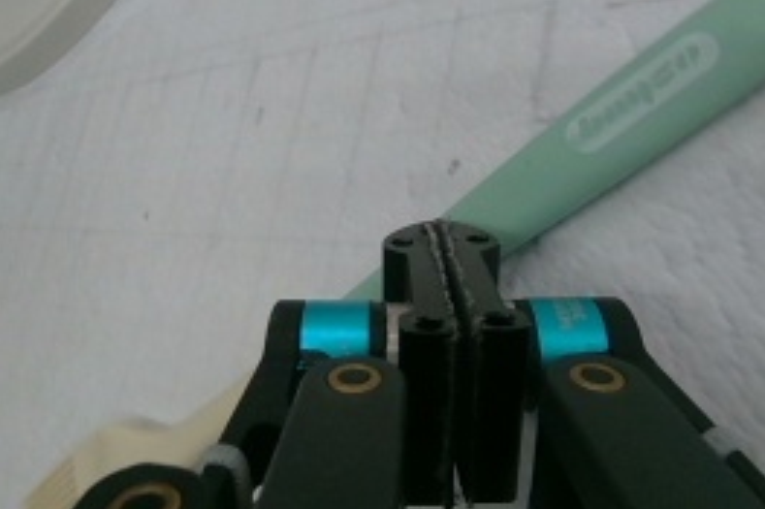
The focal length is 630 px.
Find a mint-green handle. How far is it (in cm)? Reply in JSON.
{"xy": [751, 30], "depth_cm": 9.1}
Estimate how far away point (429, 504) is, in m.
0.077
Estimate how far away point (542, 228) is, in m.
0.099
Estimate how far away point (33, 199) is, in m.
0.214
